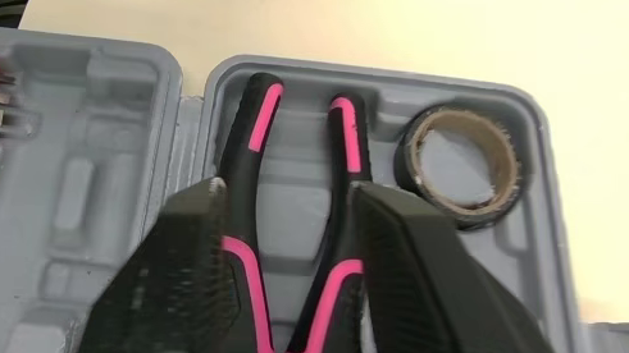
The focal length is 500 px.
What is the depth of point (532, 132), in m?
0.170
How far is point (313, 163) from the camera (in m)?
0.177
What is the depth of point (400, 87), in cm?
17.5
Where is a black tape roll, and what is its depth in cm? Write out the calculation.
Pixel: (464, 122)
Edge pixels: (407, 125), (516, 201)
Span in pixels = sqrt((516 - 407)^2 + (201 - 125)^2) = 133 px
Real span ≈ 4.3 cm
Distance = focal length * real span / span in pixels = 500 * 4.3 / 133 = 16.2 cm
